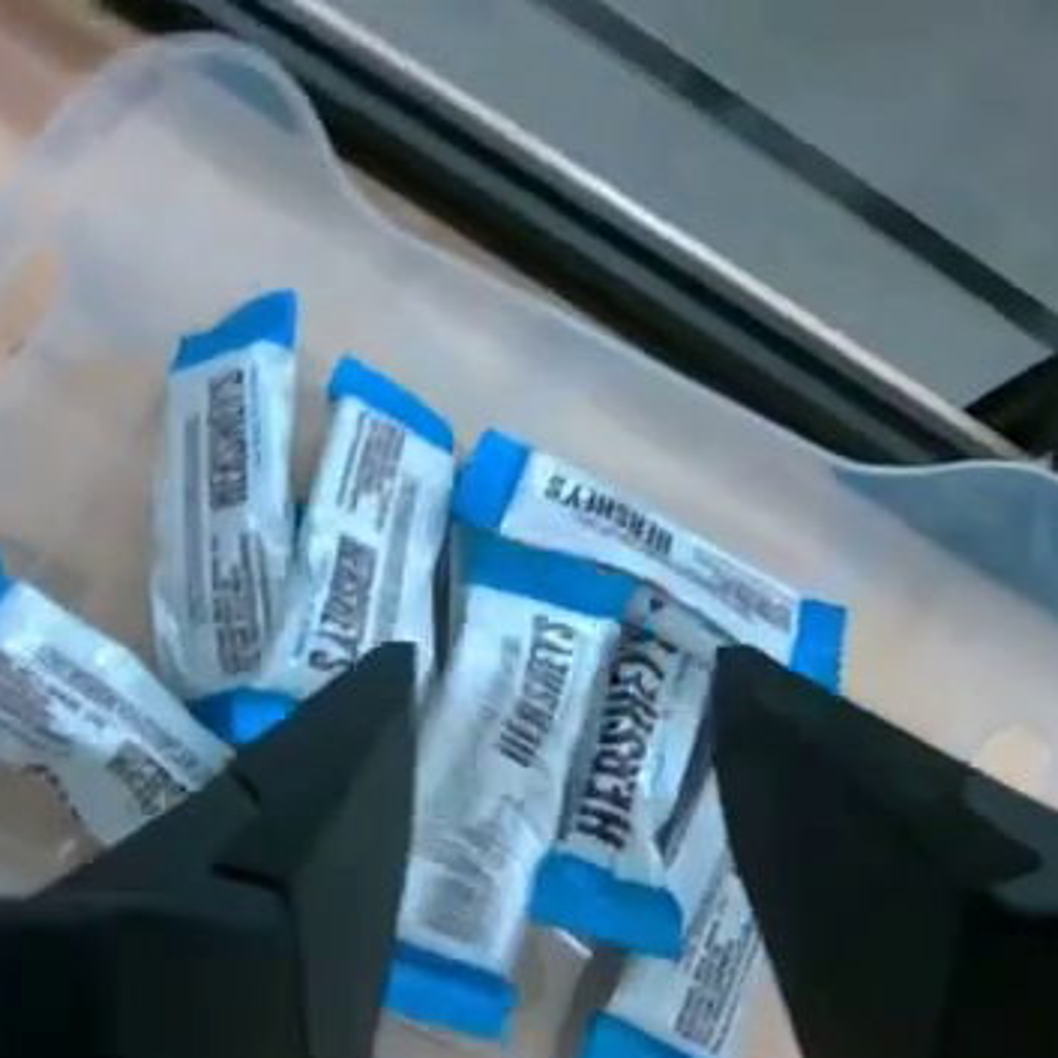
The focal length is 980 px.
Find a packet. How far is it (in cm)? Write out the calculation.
Location: (511, 705)
Opposite edges: (423, 1020), (557, 553)
Size in pixels = √((557 − 423)² + (1020 − 553)²) = 486 px
Physical size ≈ 9.0 cm
Depth = focal length × physical size / size in pixels = 980 × 9.0 / 486 = 18.1 cm
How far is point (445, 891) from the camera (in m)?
0.17
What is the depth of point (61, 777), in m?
0.17
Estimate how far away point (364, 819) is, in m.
0.07
